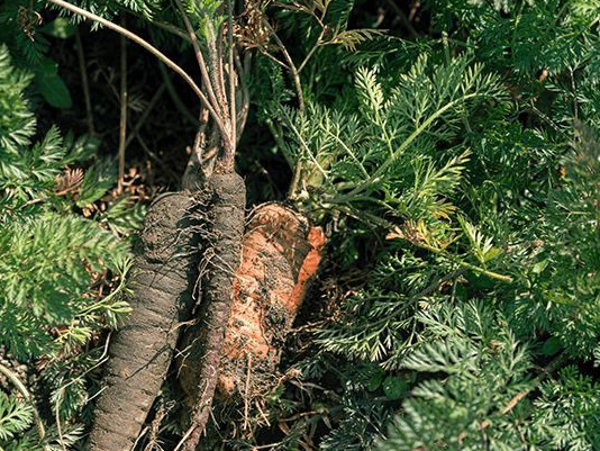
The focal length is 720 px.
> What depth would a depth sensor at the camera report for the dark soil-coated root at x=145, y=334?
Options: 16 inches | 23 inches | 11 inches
16 inches
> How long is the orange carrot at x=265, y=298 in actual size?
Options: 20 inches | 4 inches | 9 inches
4 inches
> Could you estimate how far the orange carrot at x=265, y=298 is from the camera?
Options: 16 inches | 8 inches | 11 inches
16 inches
